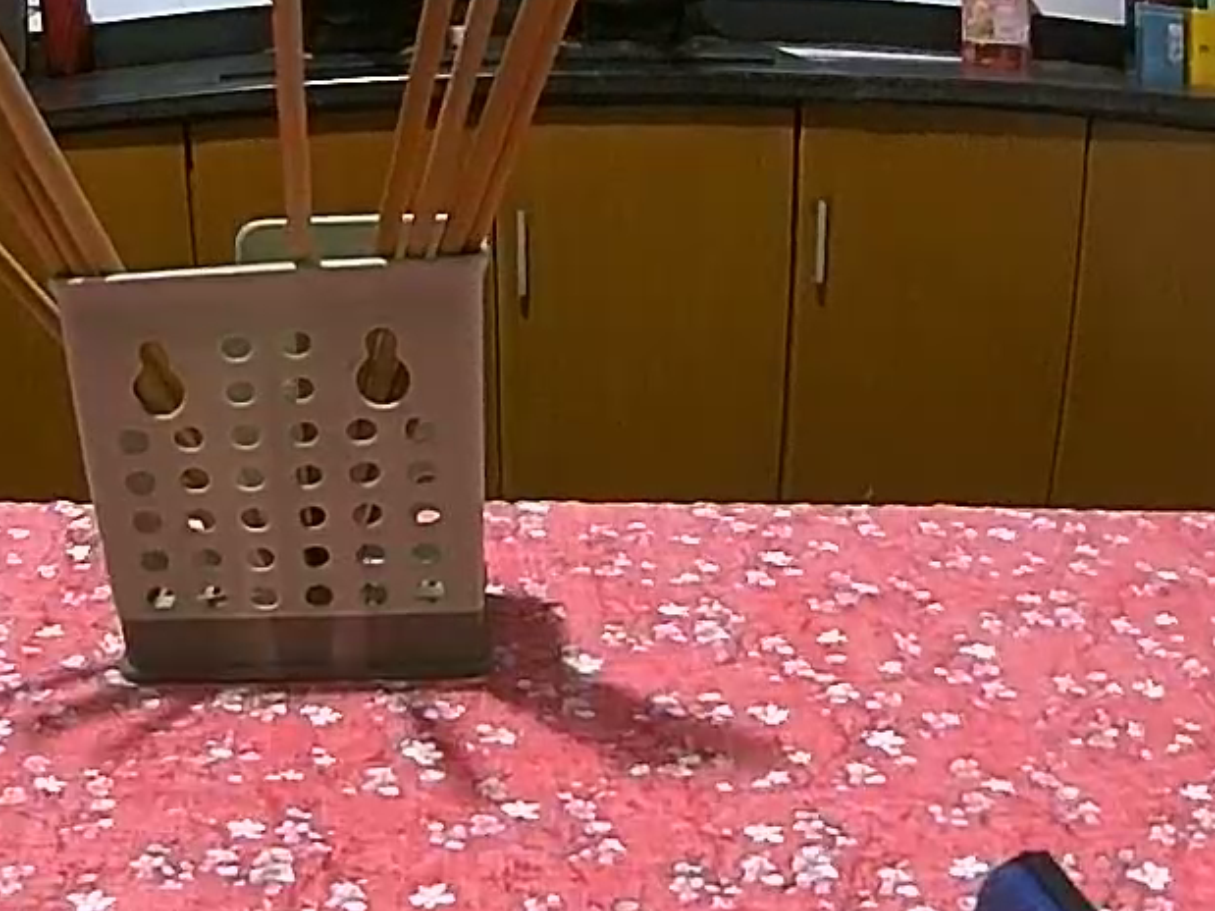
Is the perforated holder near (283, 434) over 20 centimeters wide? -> No.
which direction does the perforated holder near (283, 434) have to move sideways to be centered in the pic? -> Right.
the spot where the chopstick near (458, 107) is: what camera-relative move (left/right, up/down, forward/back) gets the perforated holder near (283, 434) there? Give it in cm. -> Right 5.5 centimeters, up 8.5 centimeters, back 5.8 centimeters.
